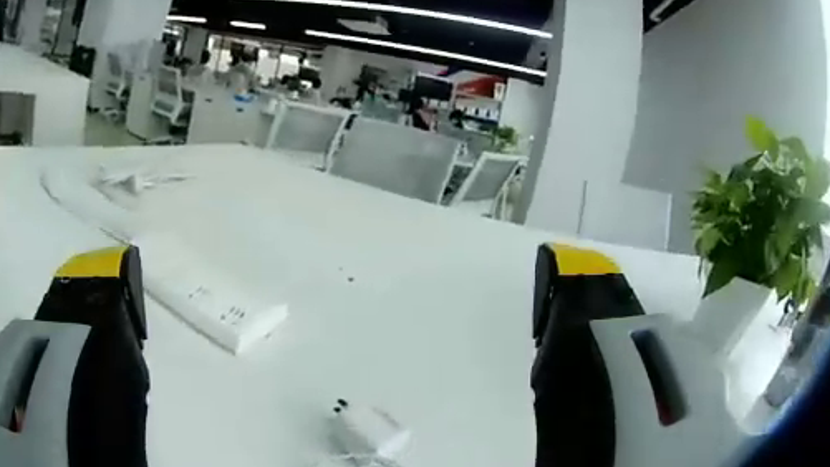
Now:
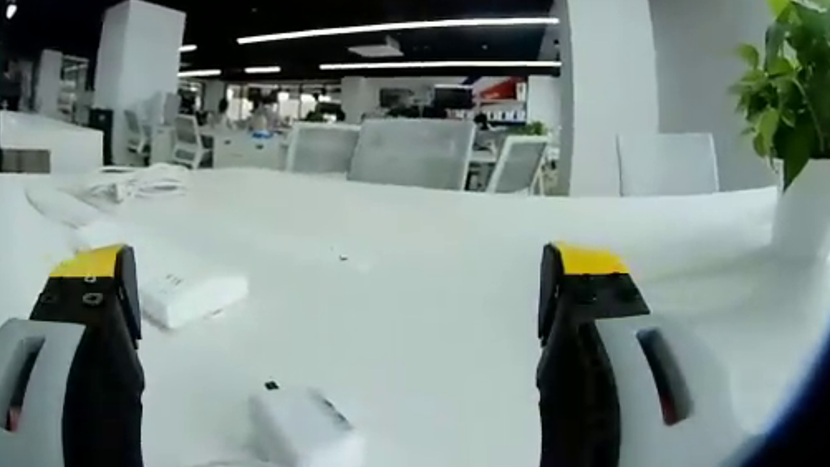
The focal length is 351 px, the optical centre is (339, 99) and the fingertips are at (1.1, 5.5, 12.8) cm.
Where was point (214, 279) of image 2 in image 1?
[268, 311]
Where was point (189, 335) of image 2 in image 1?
[253, 356]
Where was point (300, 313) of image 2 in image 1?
[330, 334]
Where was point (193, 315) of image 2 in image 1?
[252, 339]
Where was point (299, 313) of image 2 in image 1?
[329, 334]
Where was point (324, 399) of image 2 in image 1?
[382, 413]
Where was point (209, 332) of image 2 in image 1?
[267, 352]
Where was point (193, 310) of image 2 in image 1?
[253, 336]
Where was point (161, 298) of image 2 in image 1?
[231, 331]
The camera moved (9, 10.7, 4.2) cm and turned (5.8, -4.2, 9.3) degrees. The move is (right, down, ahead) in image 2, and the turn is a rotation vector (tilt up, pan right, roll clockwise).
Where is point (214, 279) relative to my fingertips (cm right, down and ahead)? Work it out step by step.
Match in image 1: (268, 311)
Lens distortion: too large to triangulate
Estimated depth ≈ 24.5 cm
Right of the camera ≈ -10.1 cm
Down from the camera ≈ 14.6 cm
Offset = (right, down, depth) − fingertips = (-10.1, 14.6, 24.5) − (1.1, 5.5, 12.8) = (-11.2, 9.1, 11.7) cm
If I closed now, would that point be between the fingertips? no
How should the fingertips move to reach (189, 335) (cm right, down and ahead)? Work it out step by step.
Match in image 1: (253, 356)
Lens distortion: too large to triangulate
Estimated depth ≈ 19.7 cm
Right of the camera ≈ -11.0 cm
Down from the camera ≈ 17.4 cm
Offset = (right, down, depth) − fingertips = (-11.0, 17.4, 19.7) − (1.1, 5.5, 12.8) = (-12.1, 11.9, 6.9) cm
If I closed now, would that point be between the fingertips? no
